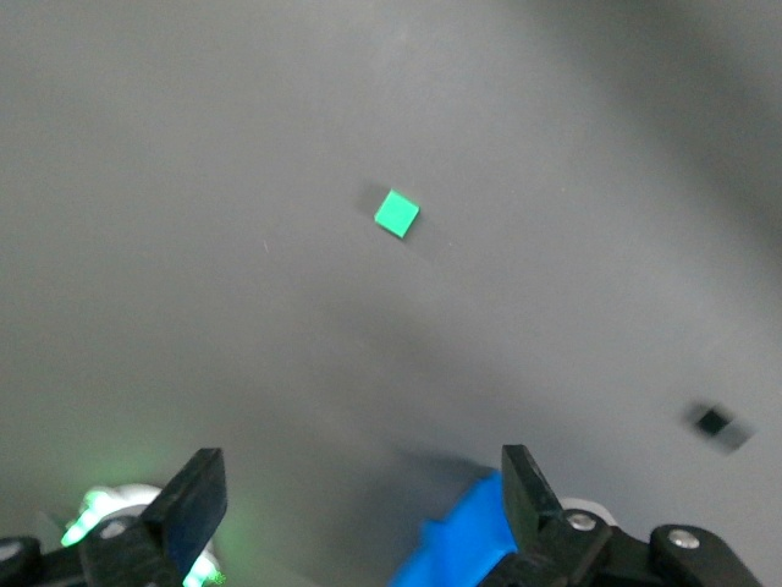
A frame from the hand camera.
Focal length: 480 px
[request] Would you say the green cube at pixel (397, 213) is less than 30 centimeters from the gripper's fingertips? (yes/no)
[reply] No.
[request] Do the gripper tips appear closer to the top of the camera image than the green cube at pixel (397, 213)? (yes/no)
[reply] No.
